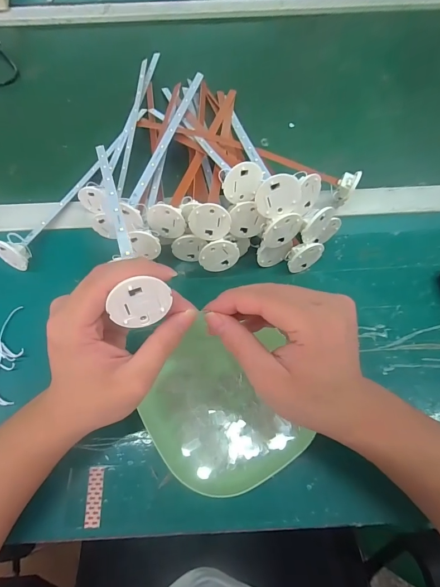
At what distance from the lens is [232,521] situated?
0.256 m

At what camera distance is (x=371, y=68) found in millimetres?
567

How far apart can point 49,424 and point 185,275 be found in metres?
0.197

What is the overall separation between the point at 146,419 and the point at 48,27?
66.7cm

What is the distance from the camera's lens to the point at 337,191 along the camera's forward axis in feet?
1.269

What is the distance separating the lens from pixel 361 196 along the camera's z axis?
0.415 metres

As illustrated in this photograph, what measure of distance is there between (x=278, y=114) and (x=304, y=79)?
0.105m

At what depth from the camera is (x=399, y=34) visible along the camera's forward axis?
0.600 metres

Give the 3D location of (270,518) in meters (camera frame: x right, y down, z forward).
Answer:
(0.040, 0.184, 0.262)

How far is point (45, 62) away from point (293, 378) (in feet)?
2.025

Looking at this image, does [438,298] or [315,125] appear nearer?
[438,298]

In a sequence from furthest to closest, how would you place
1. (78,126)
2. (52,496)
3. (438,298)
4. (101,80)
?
(101,80) > (78,126) > (438,298) > (52,496)

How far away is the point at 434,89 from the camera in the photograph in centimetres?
53.4

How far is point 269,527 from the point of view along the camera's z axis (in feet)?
0.851

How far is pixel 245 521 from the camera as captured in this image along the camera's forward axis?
25.8 cm

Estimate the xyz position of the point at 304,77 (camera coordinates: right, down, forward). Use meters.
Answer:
(0.129, -0.339, 0.551)

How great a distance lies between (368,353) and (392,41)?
0.561 m

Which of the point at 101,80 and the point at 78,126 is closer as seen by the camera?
the point at 78,126

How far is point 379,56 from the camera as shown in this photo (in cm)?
58.0

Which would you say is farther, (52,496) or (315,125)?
(315,125)

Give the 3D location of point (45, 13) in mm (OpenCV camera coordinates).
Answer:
(-308, -488, 568)

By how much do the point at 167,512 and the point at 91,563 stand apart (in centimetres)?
25.2

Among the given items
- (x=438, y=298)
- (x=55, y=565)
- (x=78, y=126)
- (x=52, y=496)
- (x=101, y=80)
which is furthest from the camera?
(x=55, y=565)
